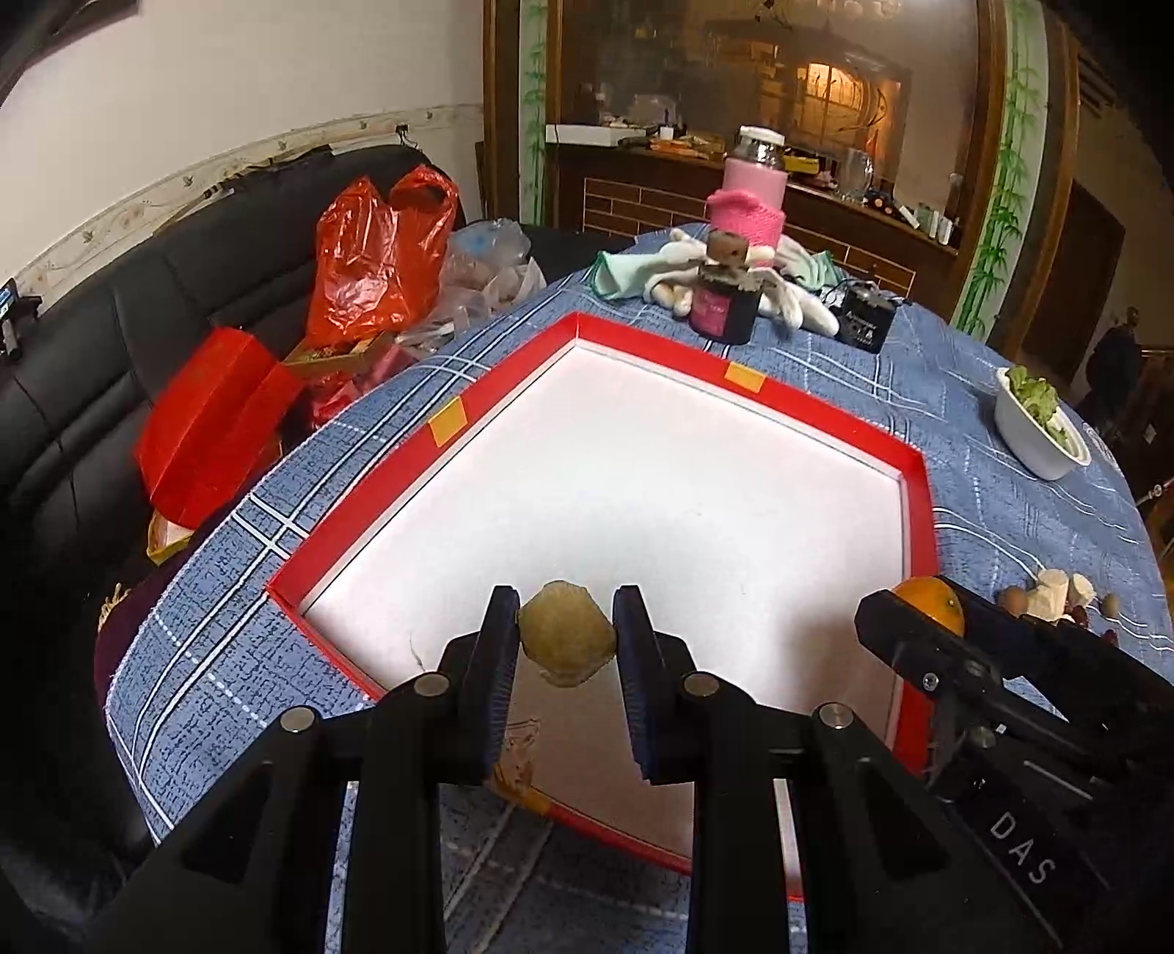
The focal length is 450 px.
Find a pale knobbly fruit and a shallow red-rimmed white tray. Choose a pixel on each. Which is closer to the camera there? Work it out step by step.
Pale knobbly fruit: pixel (569, 634), depth ≈ 10.8 cm
Shallow red-rimmed white tray: pixel (613, 455), depth ≈ 24.2 cm
Depths: 10.8 < 24.2
Answer: pale knobbly fruit
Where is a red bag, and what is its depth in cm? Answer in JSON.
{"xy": [381, 253], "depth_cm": 66.8}
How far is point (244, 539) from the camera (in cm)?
18.3
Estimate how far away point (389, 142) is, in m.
1.050
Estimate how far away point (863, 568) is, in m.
0.195
